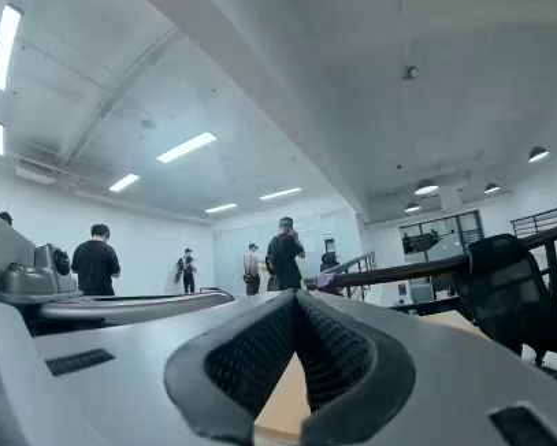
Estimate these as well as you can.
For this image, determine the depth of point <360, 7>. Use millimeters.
It's 1283 mm away.
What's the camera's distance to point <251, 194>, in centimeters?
I'd estimate 620.9 cm.
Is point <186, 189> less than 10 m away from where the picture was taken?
Yep.
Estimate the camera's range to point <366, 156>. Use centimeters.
Roughly 394.0 cm.
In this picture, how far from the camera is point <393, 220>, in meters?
Close to 5.821 m.
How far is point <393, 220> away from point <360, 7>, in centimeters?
Around 573.0 cm.
